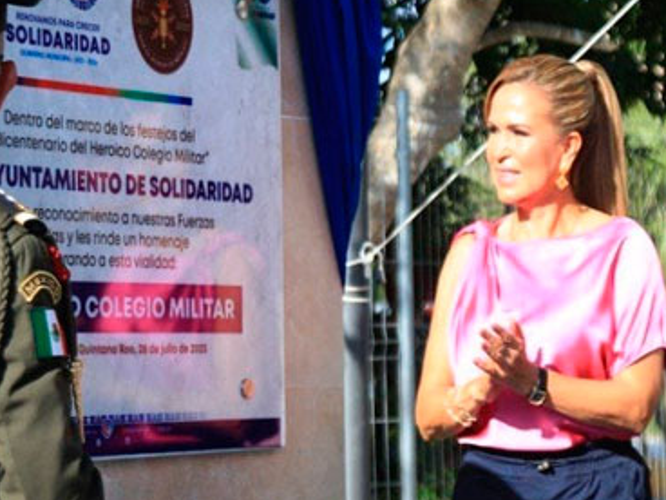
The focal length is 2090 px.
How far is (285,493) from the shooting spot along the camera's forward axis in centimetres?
606

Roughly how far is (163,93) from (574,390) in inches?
65.4

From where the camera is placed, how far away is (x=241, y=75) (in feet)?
19.6

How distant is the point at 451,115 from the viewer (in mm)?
12754

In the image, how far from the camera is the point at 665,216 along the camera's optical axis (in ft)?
36.2

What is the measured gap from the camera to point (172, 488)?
18.7 feet

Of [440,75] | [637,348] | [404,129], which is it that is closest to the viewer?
[637,348]

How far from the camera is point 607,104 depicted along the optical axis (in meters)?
4.94

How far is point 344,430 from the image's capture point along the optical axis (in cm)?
635

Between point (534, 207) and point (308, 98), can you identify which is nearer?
point (534, 207)

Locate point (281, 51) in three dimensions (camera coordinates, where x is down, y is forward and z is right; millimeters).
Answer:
(-580, 6153, -150)

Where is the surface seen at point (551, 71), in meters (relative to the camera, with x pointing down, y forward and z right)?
(-0.42, 4.90, 0.51)

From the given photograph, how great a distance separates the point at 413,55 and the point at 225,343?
23.7 ft

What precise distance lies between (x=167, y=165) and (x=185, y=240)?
0.21m

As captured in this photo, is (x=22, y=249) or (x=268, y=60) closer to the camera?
(x=22, y=249)

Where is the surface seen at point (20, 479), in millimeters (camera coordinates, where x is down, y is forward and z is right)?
(376, 3459, -512)

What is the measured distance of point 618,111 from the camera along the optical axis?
5036mm

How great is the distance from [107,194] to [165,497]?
2.75ft

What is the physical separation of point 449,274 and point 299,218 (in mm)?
1299

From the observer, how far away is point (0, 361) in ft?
11.5

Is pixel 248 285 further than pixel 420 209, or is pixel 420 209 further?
pixel 420 209

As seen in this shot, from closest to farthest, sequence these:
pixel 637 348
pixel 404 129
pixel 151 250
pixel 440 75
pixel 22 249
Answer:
pixel 22 249 → pixel 637 348 → pixel 151 250 → pixel 404 129 → pixel 440 75

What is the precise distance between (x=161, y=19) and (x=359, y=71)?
0.82 metres
